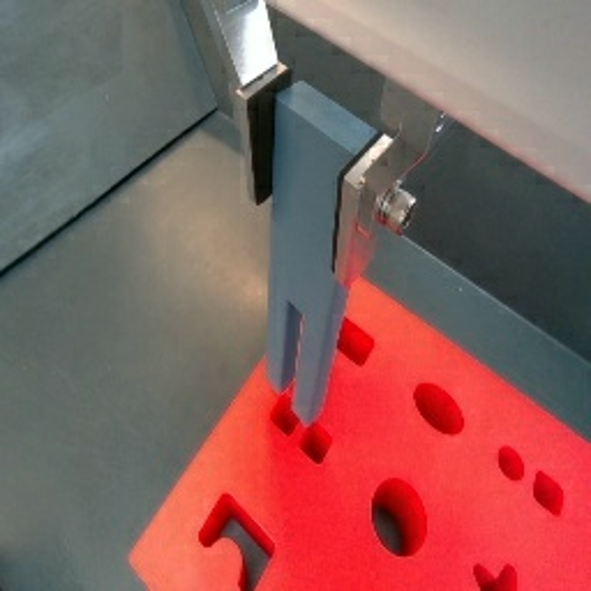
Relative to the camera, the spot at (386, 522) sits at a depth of 10 in.
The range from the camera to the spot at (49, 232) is 15 in.
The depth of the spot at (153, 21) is 18 in.
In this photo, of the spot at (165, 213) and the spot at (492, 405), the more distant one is the spot at (165, 213).
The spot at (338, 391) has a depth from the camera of 10 in.
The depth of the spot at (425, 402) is 11 in.
